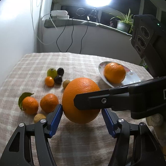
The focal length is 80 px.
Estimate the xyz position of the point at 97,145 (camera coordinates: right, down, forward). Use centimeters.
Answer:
(2.9, 11.4, 10.9)

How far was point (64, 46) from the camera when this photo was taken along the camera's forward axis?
0.584 m

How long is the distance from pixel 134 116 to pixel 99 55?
0.738 m

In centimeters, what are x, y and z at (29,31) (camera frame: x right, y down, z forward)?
(-33.5, -32.5, 32.1)

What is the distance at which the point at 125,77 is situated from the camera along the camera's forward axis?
0.284 m

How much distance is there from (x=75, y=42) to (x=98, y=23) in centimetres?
26.0

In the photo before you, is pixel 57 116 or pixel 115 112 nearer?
pixel 57 116

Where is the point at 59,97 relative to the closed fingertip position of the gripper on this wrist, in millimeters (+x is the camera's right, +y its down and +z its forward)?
(-55, -5, 47)

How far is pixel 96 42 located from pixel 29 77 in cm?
59.3

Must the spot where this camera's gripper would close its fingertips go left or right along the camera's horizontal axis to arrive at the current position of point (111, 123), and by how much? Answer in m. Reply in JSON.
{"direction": "right", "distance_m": 0.032}

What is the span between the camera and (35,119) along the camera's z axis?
0.107 meters

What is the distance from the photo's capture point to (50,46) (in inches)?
22.11

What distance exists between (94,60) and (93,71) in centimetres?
9.7

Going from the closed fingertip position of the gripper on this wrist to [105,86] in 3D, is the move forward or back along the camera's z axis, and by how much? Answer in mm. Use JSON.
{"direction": "forward", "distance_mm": 108}

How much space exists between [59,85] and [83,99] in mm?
142

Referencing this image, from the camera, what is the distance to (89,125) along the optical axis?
5.46 inches

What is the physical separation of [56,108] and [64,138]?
0.217 ft

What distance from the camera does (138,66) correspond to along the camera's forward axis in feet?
1.471

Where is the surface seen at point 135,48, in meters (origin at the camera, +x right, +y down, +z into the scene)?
(0.101, -0.067, 0.116)

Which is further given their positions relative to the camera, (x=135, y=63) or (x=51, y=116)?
(x=135, y=63)

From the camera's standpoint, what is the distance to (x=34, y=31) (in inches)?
15.43

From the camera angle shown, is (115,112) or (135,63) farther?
(135,63)

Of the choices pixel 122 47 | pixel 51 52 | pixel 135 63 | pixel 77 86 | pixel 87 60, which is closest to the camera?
pixel 77 86

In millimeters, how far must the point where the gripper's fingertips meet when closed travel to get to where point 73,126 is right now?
49

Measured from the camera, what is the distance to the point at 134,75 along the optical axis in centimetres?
27.2

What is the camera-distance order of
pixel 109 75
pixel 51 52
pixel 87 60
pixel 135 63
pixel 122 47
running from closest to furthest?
pixel 109 75 → pixel 87 60 → pixel 51 52 → pixel 122 47 → pixel 135 63

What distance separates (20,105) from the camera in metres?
0.112
